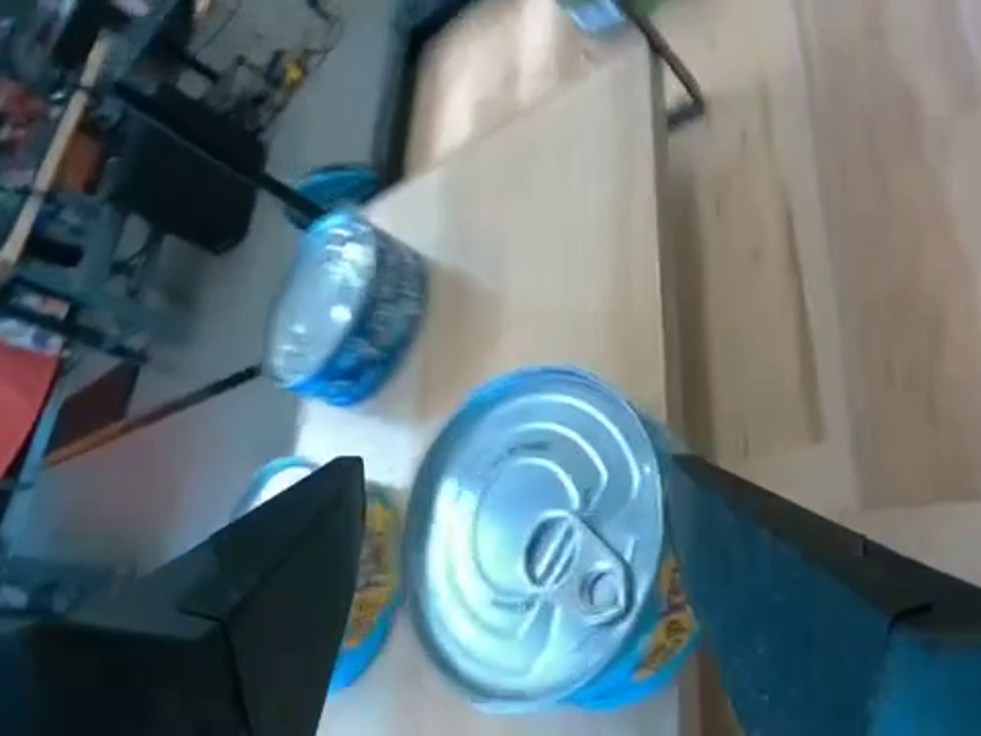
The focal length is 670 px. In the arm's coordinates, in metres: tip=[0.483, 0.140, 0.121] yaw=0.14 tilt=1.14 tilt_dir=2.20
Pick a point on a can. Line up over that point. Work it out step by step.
Can: pixel (350, 305)
Going straight down, the gripper lands at: (820, 616)
Offset right in the image ≈ -0.118 m
Offset up in the image ≈ 0.130 m
Image right, in the arm's axes = (cos(yaw), sin(yaw)) = (cos(0.14), sin(0.14)) = (0.990, 0.140)
Image up, in the arm's axes = (-sin(yaw), cos(yaw)) = (-0.140, 0.990)
Move = offset right × image right + offset up × image up = -0.118 × (0.990, 0.140) + 0.130 × (-0.140, 0.990) = (-0.135, 0.112) m
Target = tip + move = (0.483, 0.140) + (-0.135, 0.112) = (0.348, 0.252) m
Distance to move = √((-0.135)² + 0.112²) = 0.175 m
Lined up already (within 0.02 m)? 0.175 ≥ 0.02, so no
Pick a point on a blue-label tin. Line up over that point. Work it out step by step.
Blue-label tin: pixel (372, 606)
Going straight down, the gripper lands at: (820, 616)
Offset right in the image ≈ -0.124 m
Offset up in the image ≈ 0.014 m
Image right, in the arm's axes = (cos(yaw), sin(yaw)) = (cos(0.14), sin(0.14)) = (0.990, 0.140)
Image up, in the arm's axes = (-sin(yaw), cos(yaw)) = (-0.140, 0.990)
Move = offset right × image right + offset up × image up = -0.124 × (0.990, 0.140) + 0.014 × (-0.140, 0.990) = (-0.125, -0.003) m
Target = tip + move = (0.483, 0.140) + (-0.125, -0.003) = (0.358, 0.137) m
Distance to move = √((-0.125)² + (-0.003)²) = 0.125 m
Lined up already (within 0.02 m)? 0.125 ≥ 0.02, so no
